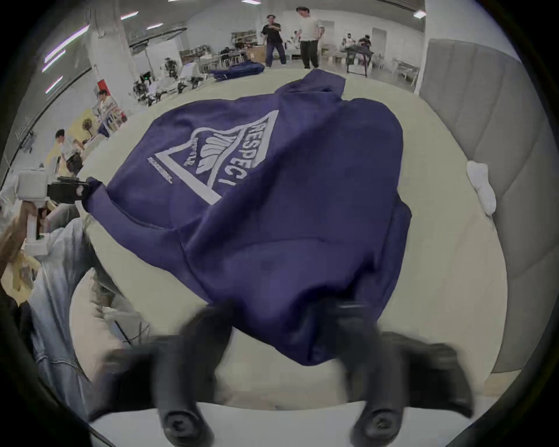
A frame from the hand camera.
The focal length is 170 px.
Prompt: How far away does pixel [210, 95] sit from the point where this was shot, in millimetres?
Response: around 465mm

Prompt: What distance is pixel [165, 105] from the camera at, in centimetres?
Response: around 58.0cm

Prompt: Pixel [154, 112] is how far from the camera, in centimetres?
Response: around 55.8cm

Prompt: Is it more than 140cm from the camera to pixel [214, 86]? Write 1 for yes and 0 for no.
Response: 0

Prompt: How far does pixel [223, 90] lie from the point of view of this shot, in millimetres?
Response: around 470mm

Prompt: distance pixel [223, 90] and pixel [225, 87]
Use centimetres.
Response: around 6.9cm

